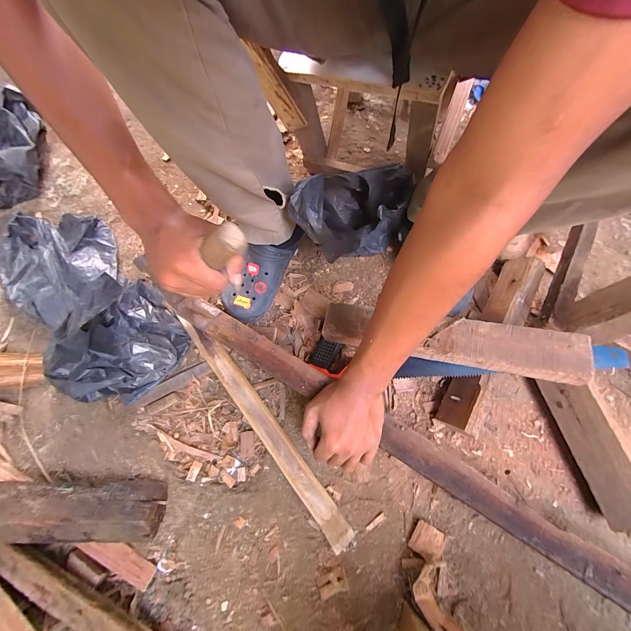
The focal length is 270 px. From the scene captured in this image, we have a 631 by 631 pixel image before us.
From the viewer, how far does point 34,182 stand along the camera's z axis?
22.98 inches

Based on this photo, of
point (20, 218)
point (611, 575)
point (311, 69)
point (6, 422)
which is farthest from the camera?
point (311, 69)

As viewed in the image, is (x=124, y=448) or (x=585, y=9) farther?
(x=124, y=448)

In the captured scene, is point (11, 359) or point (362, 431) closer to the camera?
point (362, 431)

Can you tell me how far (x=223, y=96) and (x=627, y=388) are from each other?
2.267ft

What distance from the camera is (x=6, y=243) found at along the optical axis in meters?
0.513

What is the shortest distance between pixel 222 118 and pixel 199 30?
6.2 cm

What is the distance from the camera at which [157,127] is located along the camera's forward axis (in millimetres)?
248

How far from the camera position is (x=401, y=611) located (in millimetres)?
358

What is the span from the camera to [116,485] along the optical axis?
0.392m

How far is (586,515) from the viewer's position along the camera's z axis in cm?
38.4

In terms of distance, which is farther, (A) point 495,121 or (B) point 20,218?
(B) point 20,218

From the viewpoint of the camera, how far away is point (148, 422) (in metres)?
0.455

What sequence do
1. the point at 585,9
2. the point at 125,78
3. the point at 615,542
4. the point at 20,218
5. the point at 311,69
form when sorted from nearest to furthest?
the point at 585,9 → the point at 125,78 → the point at 615,542 → the point at 20,218 → the point at 311,69

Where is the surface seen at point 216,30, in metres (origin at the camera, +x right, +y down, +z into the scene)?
(-0.078, -0.223, 0.215)

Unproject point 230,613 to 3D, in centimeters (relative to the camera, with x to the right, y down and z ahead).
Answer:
(-11.3, 39.3, 36.3)

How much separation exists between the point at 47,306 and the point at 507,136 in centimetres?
66.0

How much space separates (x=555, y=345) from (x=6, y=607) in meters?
0.773

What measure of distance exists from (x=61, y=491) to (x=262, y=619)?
32.5 cm

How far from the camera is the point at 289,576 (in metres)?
0.375

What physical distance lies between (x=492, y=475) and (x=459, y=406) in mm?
117

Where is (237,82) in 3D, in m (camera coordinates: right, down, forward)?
(-0.071, -0.212, 0.250)

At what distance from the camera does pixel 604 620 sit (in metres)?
0.350
